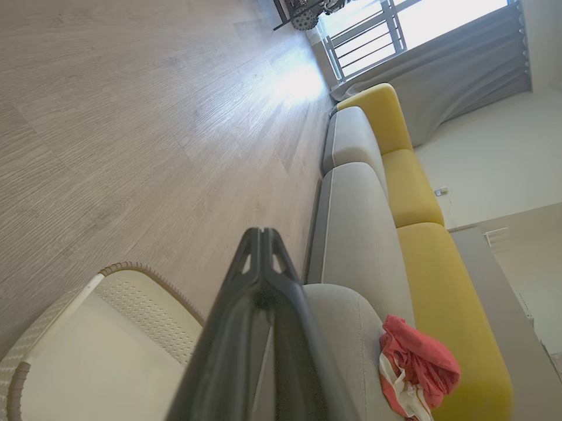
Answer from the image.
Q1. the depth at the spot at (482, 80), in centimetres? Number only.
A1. 330.8

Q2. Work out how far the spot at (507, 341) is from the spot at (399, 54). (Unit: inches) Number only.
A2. 126.4

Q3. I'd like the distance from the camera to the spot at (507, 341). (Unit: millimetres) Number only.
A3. 1471

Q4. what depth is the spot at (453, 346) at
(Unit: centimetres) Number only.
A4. 127.4

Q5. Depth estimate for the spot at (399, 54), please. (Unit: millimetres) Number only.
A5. 3398

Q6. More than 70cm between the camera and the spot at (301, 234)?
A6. Yes.

